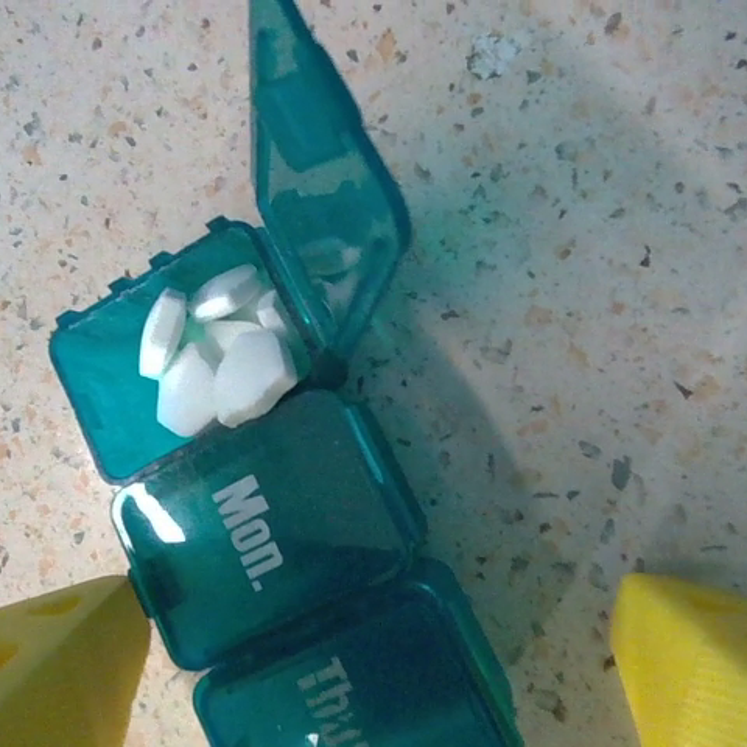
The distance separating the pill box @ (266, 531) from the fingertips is 0.9 inches.
